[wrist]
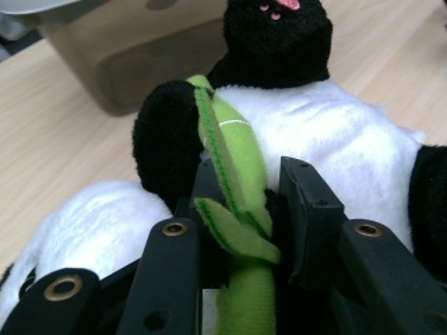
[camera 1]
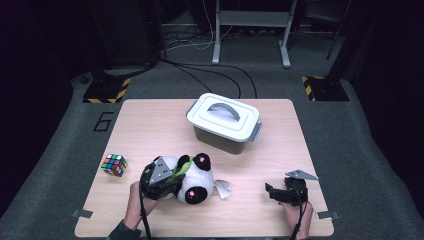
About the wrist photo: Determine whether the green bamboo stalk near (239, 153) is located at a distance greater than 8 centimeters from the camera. yes
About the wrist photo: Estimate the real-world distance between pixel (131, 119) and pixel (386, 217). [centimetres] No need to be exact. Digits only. 25
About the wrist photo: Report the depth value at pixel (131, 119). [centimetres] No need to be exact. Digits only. 31
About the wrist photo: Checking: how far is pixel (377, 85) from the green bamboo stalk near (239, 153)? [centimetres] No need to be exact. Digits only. 23
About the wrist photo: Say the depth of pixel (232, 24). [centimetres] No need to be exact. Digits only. 18
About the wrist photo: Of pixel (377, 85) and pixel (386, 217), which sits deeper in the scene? pixel (377, 85)
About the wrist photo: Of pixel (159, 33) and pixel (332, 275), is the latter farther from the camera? no
